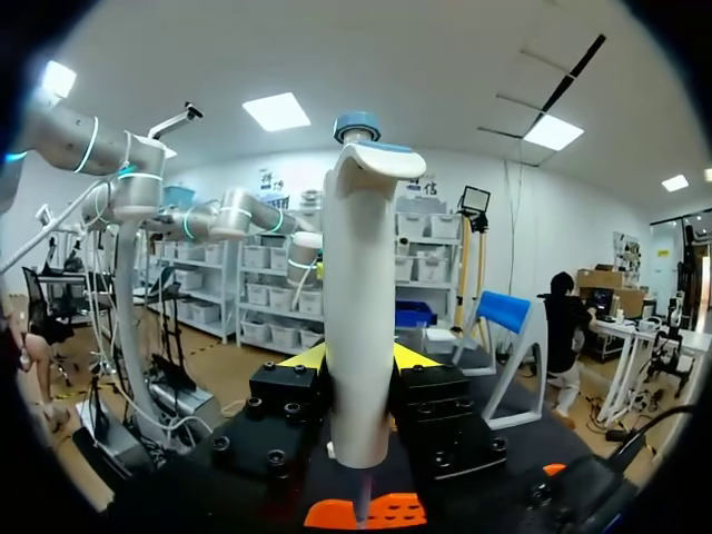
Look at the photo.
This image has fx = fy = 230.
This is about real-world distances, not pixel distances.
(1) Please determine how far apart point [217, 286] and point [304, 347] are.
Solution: About 1.73 m
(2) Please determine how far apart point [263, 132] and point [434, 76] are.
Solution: About 2.12 m
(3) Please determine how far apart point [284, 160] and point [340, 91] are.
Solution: About 1.50 m
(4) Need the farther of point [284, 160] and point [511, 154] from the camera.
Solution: Point [284, 160]
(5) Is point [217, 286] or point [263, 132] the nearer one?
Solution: Point [263, 132]
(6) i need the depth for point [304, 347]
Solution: About 2.34 m
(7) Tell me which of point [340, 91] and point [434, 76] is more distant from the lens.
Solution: Point [340, 91]
